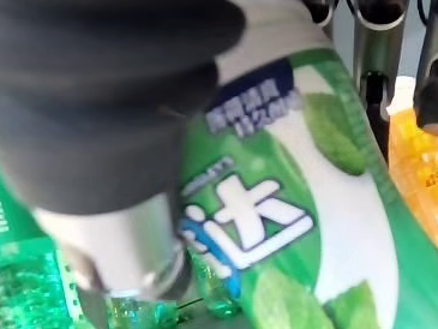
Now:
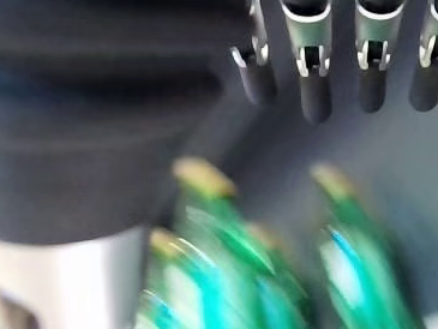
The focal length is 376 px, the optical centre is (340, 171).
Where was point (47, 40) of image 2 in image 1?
on the gripper
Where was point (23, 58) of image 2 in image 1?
on the gripper
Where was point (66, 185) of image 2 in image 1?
on the gripper
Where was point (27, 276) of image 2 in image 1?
on the gripper
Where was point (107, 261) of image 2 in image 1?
on the gripper
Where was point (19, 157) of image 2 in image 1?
on the gripper
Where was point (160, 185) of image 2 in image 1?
on the gripper
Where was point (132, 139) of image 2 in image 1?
on the gripper
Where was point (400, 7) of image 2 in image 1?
on the gripper
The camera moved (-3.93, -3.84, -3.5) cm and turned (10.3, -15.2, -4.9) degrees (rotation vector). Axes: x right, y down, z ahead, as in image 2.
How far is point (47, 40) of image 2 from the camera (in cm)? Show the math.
Same point in image 1: it moves with the camera, so can't triangulate
Depth ~ 4.7 cm
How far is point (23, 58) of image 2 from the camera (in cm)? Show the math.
Same point in image 1: it moves with the camera, so can't triangulate
Depth ~ 4.9 cm
